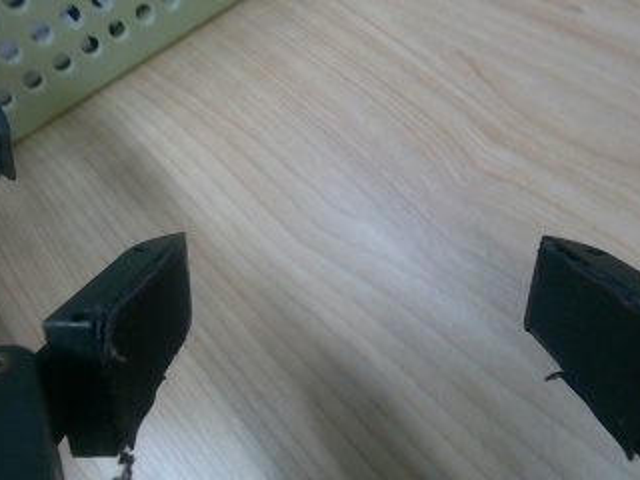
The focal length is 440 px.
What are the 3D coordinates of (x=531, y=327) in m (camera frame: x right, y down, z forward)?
(0.045, 0.019, 0.094)

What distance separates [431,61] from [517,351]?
13.3 centimetres

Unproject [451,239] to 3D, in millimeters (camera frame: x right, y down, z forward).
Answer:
(46, 0, 155)

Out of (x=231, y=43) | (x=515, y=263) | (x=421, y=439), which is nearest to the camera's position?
(x=421, y=439)

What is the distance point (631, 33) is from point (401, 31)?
0.330 feet

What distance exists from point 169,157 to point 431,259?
11.9cm

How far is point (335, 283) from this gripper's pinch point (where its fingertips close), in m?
0.040

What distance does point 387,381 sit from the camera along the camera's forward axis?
0.134m

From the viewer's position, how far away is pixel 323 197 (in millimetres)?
169

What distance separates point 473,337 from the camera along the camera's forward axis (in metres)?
0.137

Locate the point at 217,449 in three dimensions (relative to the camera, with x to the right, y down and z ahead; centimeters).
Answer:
(-3.1, 6.3, 13.0)

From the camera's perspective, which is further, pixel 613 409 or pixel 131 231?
pixel 131 231

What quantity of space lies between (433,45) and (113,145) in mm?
155

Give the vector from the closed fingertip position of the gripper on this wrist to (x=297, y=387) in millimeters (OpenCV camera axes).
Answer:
(-15, 40, 24)

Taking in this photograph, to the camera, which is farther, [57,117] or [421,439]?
[57,117]

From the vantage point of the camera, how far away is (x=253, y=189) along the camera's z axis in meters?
0.175

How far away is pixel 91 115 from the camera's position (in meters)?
0.208

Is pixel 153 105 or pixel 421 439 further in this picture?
pixel 153 105

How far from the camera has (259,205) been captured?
0.171m

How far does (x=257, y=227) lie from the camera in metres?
0.167

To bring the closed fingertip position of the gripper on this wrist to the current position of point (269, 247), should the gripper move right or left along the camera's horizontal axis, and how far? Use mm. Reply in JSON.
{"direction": "left", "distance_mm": 27}

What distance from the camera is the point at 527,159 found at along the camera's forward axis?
167 millimetres

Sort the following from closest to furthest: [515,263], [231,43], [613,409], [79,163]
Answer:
[613,409] → [515,263] → [79,163] → [231,43]

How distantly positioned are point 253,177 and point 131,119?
0.074 m

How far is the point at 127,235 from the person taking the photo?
17.2cm

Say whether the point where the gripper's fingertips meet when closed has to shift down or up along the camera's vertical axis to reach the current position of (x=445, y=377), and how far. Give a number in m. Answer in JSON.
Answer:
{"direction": "down", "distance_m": 0.035}

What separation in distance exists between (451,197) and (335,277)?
0.053 metres
